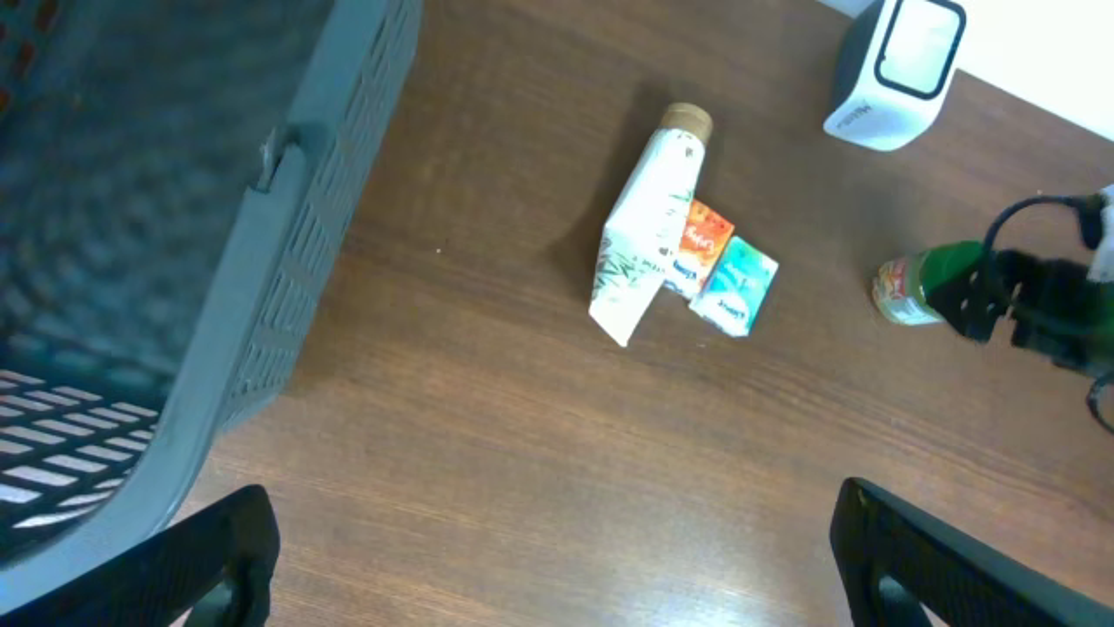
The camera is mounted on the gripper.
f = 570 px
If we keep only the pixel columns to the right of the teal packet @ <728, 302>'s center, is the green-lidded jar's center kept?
Yes.
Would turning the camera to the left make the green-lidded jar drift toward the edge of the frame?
Yes.
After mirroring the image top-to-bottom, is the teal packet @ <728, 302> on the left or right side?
Right.
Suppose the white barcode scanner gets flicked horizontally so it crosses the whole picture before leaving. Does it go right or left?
Left.
